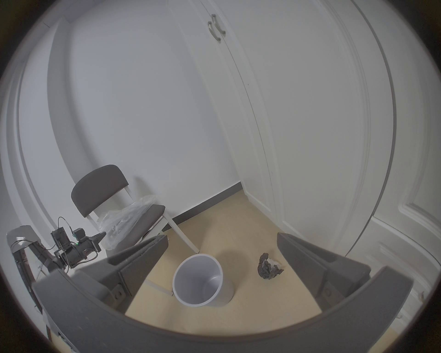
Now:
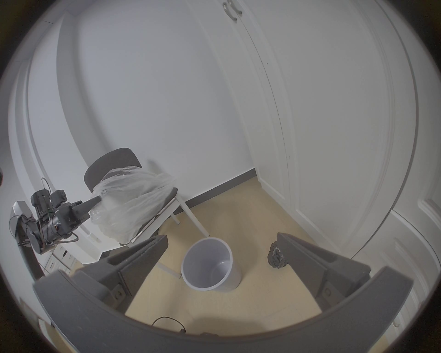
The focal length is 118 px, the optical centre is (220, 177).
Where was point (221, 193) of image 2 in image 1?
[208, 208]
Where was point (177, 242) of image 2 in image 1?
[167, 260]
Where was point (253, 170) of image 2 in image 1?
[239, 184]
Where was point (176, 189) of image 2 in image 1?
[163, 206]
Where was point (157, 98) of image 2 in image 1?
[144, 115]
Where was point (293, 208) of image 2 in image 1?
[279, 219]
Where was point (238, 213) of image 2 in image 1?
[226, 227]
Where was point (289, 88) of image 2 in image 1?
[268, 109]
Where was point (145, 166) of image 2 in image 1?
[132, 182]
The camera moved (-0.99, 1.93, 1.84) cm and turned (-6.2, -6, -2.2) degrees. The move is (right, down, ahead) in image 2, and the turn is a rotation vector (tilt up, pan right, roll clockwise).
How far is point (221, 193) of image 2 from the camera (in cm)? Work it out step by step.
Same point in image 1: (208, 208)
Lens distortion: small
Corrected for the turn = (208, 208) rotated by (6.2, 6, 2.2) degrees = (220, 194)
Disparity in x = 220 - 221 = -1 px, too small to triangulate
Depth by eye ≈ 116.6 cm
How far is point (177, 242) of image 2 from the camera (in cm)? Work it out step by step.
Same point in image 1: (167, 260)
Lens distortion: too large to triangulate
Depth by eye ≈ 83.3 cm
